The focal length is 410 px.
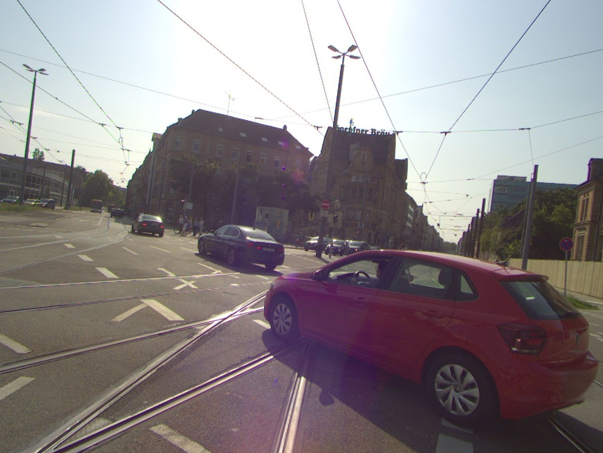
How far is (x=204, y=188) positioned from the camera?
5688cm

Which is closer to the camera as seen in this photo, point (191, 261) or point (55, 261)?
point (55, 261)

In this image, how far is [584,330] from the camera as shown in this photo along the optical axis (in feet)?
11.0

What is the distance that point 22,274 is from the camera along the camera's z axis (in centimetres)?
770

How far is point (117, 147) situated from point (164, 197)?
129 ft

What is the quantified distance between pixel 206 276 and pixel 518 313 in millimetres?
8716

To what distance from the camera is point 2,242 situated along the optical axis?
12.1 metres

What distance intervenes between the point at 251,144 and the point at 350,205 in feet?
72.5

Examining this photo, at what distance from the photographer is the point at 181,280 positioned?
9.62 metres

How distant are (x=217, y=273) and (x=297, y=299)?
6.89 m

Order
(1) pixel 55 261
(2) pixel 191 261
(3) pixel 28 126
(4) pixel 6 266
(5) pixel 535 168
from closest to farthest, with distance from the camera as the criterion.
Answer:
(4) pixel 6 266 < (1) pixel 55 261 < (2) pixel 191 261 < (5) pixel 535 168 < (3) pixel 28 126

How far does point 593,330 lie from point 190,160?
5763 cm

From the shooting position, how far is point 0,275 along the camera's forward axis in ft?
24.0

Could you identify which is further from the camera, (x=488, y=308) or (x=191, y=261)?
(x=191, y=261)

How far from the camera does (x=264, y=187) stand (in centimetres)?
6337

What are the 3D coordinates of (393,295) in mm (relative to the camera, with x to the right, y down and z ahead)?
(965, 700, 4346)

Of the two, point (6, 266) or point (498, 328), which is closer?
point (498, 328)

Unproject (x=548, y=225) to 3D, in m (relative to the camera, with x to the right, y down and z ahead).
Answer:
(34.46, -0.11, 59.12)

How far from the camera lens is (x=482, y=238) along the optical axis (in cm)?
5417

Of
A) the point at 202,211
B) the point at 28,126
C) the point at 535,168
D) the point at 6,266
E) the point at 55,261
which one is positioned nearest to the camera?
the point at 6,266

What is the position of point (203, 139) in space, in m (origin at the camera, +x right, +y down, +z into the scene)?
(-16.19, -13.80, 66.43)

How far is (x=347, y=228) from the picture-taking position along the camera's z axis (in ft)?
260

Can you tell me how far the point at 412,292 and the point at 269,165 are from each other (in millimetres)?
68927
